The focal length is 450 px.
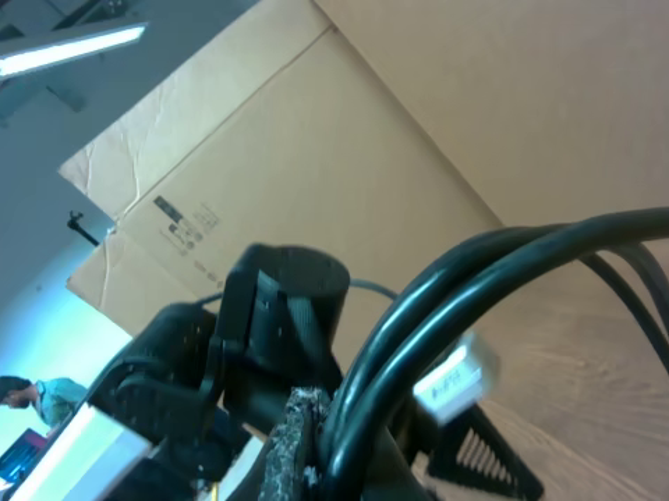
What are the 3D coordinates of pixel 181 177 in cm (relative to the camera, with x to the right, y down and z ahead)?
(-32.5, -15.7, 97.3)

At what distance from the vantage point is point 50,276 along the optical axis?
336.5 cm

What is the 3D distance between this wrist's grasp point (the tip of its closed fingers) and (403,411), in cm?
19.4

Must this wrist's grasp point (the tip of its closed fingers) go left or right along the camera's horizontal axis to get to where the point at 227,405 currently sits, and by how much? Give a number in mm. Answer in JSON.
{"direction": "left", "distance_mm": 70}

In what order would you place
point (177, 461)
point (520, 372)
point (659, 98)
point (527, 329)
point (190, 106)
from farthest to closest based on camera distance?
point (177, 461) → point (190, 106) → point (527, 329) → point (520, 372) → point (659, 98)

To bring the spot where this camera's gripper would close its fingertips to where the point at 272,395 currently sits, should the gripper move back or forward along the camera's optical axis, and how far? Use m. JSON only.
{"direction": "forward", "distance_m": 0.181}

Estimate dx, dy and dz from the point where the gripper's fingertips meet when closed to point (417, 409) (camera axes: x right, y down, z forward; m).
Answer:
(0.048, 0.061, 0.176)

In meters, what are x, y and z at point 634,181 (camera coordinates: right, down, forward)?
(0.459, -0.105, 0.676)

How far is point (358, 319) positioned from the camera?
106.8 centimetres

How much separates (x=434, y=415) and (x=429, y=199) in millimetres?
905

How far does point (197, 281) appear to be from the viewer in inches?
38.74

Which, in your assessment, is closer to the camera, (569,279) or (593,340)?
(593,340)

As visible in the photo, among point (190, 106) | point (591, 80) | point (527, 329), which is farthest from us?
point (190, 106)

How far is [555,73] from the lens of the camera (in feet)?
2.068

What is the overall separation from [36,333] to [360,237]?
3.273 metres

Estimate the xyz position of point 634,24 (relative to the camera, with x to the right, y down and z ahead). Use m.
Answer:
(0.342, -0.258, 0.501)

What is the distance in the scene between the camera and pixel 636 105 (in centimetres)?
57.6

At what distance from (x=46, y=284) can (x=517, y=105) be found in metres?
3.602

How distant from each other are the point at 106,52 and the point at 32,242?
5.003ft

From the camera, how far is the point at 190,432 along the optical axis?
0.908 ft

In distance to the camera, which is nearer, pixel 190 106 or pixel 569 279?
pixel 569 279

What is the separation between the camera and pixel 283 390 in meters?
0.275

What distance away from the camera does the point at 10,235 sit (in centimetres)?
329.8

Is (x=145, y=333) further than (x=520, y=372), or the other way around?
(x=520, y=372)

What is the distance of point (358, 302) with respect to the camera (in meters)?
1.066

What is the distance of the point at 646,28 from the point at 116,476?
67.0 centimetres

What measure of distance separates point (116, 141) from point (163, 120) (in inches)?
4.12
